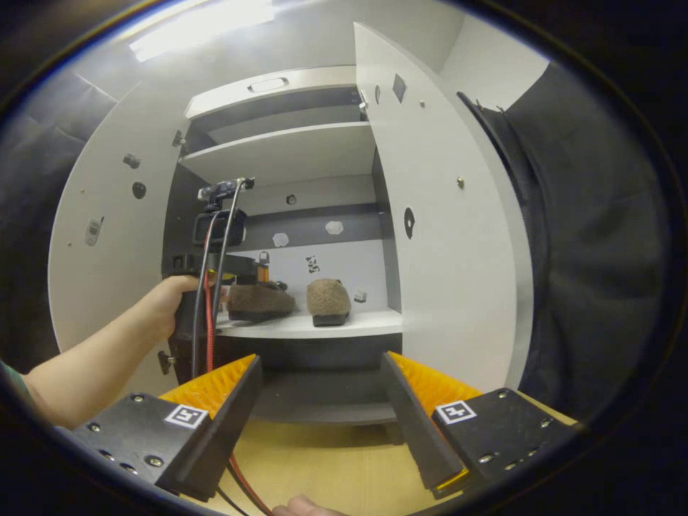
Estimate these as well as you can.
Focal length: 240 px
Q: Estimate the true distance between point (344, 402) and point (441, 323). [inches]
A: approx. 12.2 in
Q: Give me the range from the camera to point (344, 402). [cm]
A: approx. 36.1 cm
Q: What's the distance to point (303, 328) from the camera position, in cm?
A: approx. 36.6 cm
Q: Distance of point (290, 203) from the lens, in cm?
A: approx. 67.1 cm
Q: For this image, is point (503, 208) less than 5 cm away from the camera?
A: nope
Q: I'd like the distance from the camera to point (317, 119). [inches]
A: approx. 22.5 in
